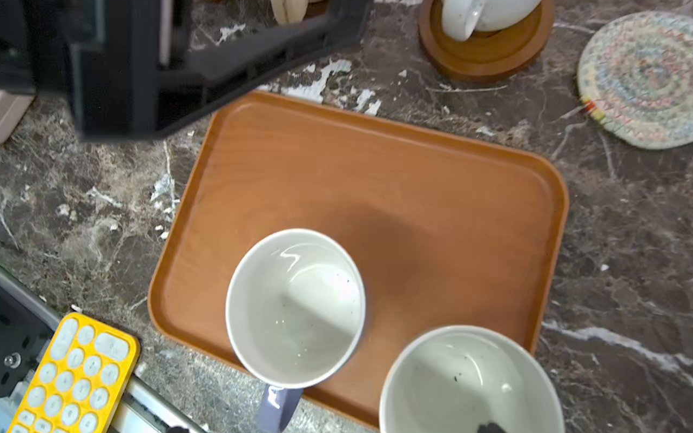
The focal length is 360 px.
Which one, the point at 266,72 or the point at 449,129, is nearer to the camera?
the point at 266,72

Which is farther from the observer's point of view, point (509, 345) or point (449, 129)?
point (449, 129)

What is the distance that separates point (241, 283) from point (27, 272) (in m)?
0.281

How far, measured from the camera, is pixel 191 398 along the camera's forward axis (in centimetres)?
29.7

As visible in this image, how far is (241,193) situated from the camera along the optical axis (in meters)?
0.330

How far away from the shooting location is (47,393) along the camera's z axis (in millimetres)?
299

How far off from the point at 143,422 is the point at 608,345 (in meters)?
0.371

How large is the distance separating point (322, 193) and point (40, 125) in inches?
13.01

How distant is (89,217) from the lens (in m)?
0.354

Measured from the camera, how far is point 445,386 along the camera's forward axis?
26.3 centimetres

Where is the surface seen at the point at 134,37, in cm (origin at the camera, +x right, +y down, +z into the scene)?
(-3.9, -3.1, 6.7)

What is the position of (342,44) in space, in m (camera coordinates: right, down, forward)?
(-0.002, -0.051, 0.119)

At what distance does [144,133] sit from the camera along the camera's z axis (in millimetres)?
77

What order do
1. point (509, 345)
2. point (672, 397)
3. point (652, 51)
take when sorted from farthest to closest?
point (652, 51), point (672, 397), point (509, 345)

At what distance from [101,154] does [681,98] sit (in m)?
0.509

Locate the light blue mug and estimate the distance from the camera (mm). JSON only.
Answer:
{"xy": [461, 407], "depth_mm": 258}

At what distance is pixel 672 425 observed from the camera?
0.809ft

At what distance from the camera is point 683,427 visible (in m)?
0.246
